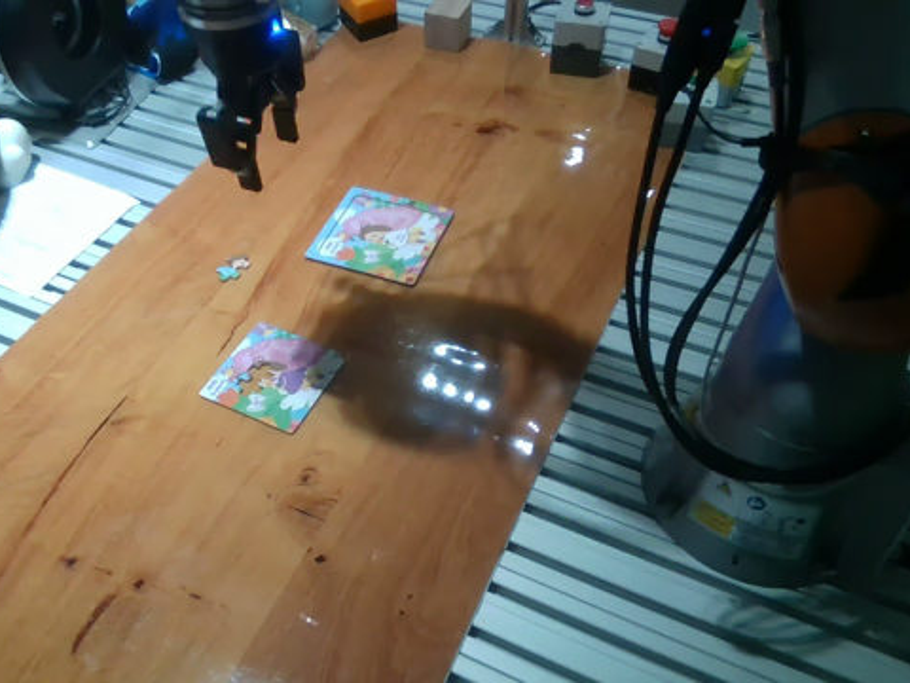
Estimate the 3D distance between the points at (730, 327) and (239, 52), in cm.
45.4
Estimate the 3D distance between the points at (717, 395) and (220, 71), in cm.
48.3
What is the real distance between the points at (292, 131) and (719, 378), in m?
0.451
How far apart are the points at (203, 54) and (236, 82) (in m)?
0.034
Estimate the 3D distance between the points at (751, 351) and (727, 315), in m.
0.048
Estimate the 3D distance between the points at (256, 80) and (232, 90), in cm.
3.3
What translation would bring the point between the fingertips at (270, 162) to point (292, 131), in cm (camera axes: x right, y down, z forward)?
2.1, -3.1, 0.7
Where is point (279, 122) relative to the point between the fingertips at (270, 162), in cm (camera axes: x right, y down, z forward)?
0.9, -4.0, 0.5
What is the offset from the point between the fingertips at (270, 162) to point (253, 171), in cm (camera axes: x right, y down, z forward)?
-1.0, 1.8, -4.4
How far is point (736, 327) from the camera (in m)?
0.699
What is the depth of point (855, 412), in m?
0.646
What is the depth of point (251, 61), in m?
0.710
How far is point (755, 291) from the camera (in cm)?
69.3
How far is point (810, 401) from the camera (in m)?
0.653
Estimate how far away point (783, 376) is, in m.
0.663
